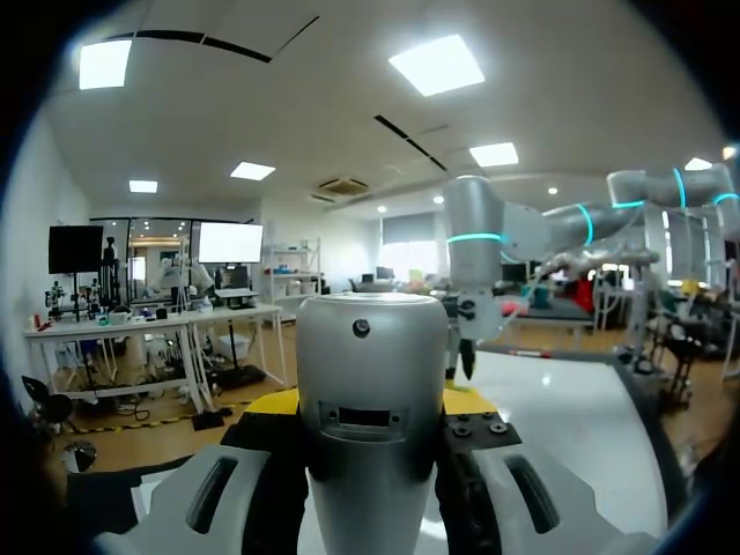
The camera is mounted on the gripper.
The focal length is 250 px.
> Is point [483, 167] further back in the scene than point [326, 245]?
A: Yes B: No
B
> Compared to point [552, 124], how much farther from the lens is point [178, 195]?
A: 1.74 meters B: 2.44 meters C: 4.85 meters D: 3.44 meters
A
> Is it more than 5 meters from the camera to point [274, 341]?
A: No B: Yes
A
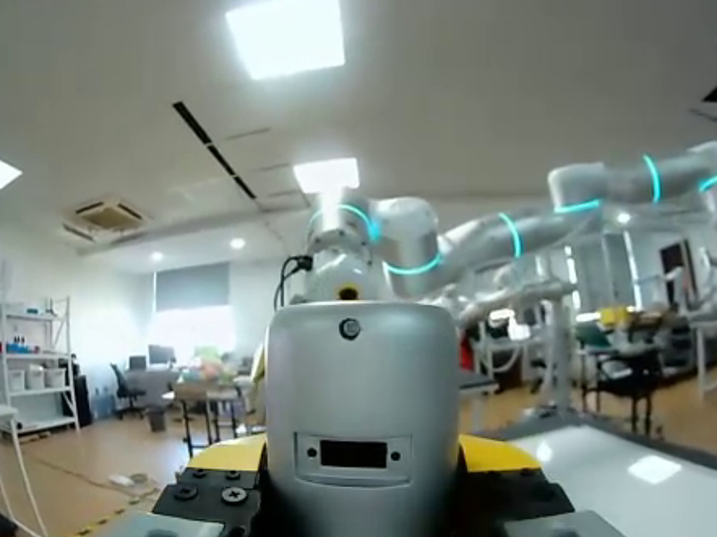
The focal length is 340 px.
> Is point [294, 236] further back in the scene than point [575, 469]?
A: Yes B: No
A
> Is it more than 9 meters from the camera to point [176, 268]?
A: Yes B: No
B
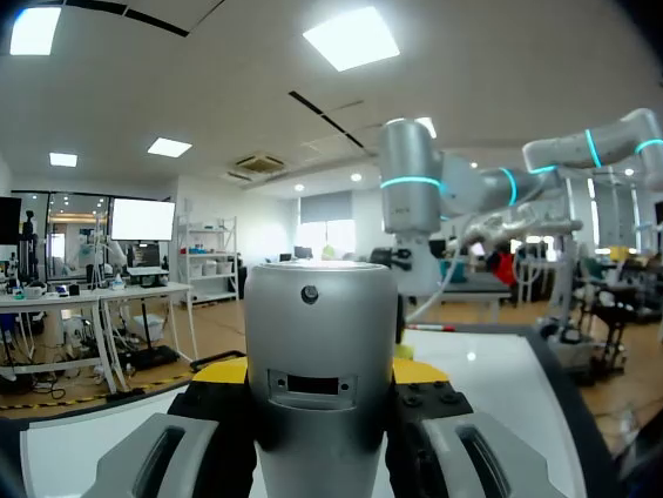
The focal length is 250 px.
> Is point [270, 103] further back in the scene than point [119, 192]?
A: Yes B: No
B
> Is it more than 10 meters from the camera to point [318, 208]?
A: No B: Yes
A
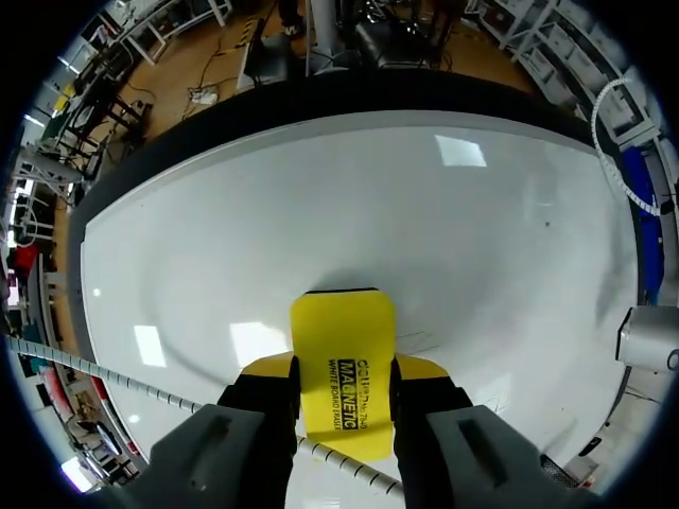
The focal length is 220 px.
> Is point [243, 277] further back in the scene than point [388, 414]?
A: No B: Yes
B
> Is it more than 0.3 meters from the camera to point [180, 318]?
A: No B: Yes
A
